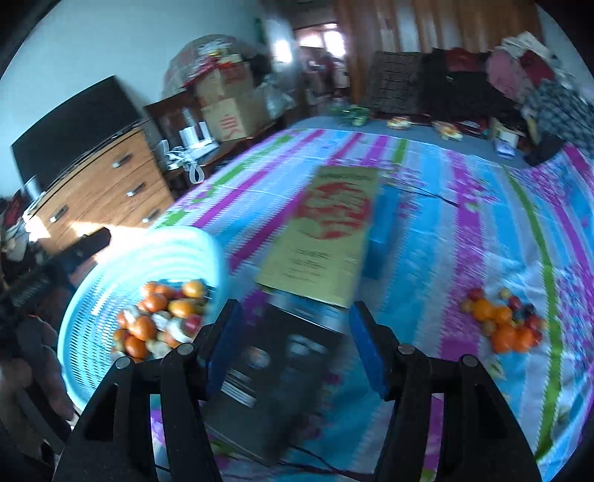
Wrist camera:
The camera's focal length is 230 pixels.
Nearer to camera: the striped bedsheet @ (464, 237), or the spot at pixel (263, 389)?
The spot at pixel (263, 389).
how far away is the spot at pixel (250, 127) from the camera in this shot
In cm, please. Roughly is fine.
149 cm.
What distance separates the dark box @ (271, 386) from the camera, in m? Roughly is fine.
0.19 m.
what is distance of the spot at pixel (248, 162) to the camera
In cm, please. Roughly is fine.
80 cm.
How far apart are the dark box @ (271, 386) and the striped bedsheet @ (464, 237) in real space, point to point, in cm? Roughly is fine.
46 cm.
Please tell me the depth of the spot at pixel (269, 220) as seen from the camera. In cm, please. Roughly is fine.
52 cm.
